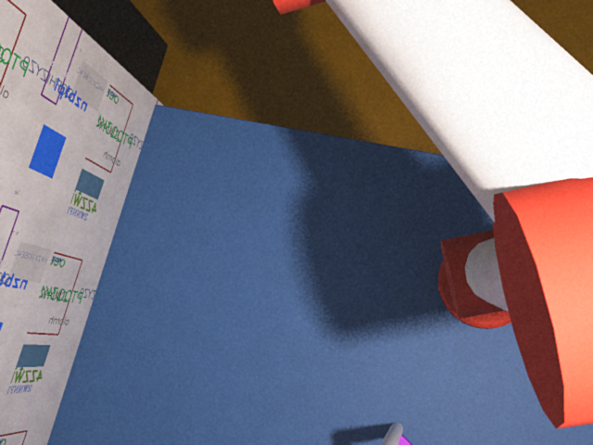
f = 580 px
Depth of point (x=478, y=80) from the viewer?
A. 0.04 m
B. 0.07 m
C. 0.14 m
D. 0.28 m
D
How far off is point (x=369, y=80) from whoever took this picture?
A. 3.40 m
B. 1.68 m
C. 6.91 m
B
Which has more distance from the camera: point (x=397, y=437) or point (x=430, y=262)?
A. point (x=430, y=262)
B. point (x=397, y=437)
A
Estimate the real-world distance between point (x=430, y=262) and point (x=158, y=218).
A. 1.04 m
B. 0.47 m
B
